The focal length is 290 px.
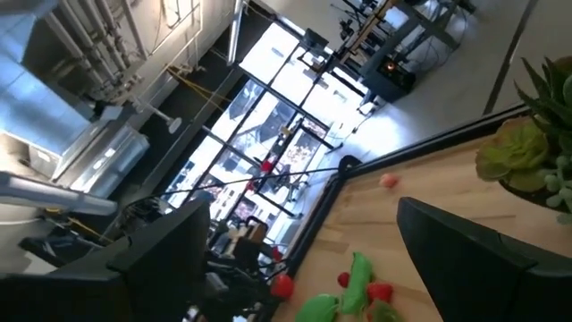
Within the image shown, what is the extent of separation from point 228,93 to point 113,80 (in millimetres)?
1546

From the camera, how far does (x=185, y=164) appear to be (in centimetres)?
430.9

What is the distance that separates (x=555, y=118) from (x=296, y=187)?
4.03m

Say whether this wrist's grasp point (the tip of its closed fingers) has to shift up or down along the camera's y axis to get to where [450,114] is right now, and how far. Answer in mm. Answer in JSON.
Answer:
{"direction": "up", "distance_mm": 373}

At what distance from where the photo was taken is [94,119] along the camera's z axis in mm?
3149

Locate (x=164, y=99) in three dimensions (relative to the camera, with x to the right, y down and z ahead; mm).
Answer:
(-1806, -891, 4382)

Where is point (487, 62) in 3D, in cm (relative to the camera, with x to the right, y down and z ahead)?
(158.0, -75.4, 225.4)

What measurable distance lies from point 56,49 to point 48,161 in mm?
1258

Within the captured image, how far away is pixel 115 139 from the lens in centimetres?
371.1

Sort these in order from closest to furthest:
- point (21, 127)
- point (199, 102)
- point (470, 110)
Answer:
1. point (470, 110)
2. point (21, 127)
3. point (199, 102)

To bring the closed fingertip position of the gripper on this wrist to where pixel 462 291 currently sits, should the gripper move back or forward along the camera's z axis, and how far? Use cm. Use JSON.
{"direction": "back", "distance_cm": 3.3}

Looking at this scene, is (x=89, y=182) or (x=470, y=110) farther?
(x=89, y=182)

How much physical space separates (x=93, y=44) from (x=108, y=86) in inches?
24.03

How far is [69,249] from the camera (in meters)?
2.06

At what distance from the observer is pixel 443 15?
323.5cm

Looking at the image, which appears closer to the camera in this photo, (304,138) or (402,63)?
(402,63)

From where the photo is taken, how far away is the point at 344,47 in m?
3.76

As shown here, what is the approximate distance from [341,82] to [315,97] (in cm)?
45.1

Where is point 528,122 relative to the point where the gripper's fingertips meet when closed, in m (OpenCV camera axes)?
(0.189, -0.048, 0.128)

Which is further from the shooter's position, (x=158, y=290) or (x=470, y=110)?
(x=470, y=110)

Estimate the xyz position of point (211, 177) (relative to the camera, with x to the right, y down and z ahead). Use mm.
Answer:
(-1076, 271, 4278)

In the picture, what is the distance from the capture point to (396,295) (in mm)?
375

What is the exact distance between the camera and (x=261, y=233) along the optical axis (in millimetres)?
1857

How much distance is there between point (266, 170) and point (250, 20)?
7.624 ft

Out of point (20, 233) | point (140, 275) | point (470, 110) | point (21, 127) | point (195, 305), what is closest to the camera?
point (140, 275)

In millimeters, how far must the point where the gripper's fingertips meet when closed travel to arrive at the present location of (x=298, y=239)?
738

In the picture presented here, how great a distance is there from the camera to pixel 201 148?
433.4 centimetres
